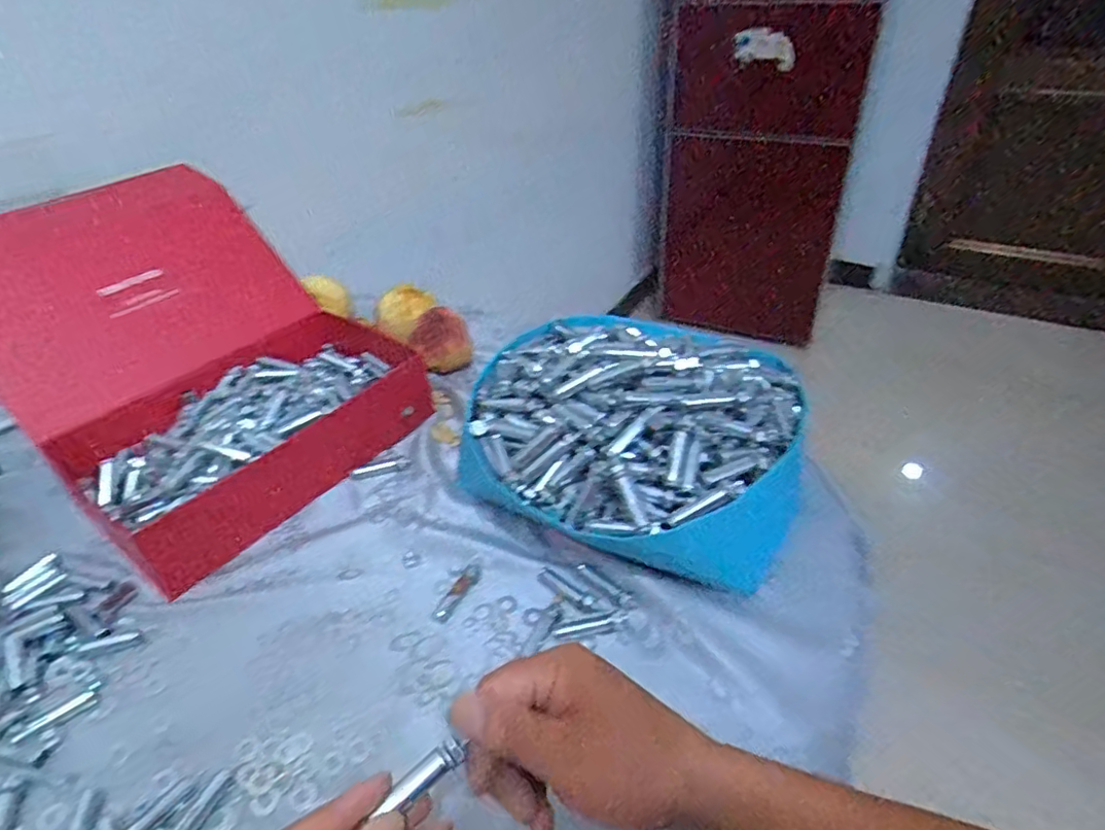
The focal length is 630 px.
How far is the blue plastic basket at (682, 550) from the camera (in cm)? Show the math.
Opposite edges: (462, 426), (787, 535)
Actual size ~ 29.9 cm
Apparent size = sqrt((787 - 462)**2 + (535 - 426)**2) = 343 px
Distance from the camera = focal length * actual size / apparent size = 630 * 29.9 / 343 = 54.9 cm
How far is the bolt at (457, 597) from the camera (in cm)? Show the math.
Opposite edges: (478, 565), (435, 620)
Actual size ~ 5.6 cm
Apparent size = sqrt((478 - 435)**2 + (620 - 565)**2) = 70 px
Distance from the camera = focal length * actual size / apparent size = 630 * 5.6 / 70 = 50.4 cm
